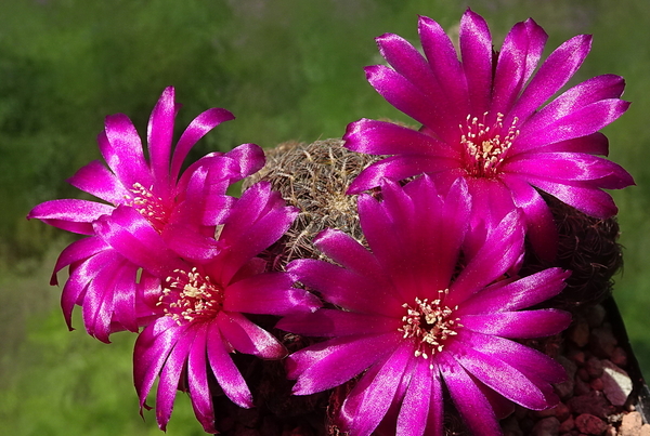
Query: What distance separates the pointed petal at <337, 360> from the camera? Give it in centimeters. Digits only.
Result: 12.9
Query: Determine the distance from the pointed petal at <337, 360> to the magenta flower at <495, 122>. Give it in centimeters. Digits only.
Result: 4.4
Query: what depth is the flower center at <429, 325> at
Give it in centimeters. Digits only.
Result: 13.6
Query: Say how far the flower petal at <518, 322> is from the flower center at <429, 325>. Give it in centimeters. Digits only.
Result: 1.4
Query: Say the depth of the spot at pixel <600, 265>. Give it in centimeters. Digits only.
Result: 15.8
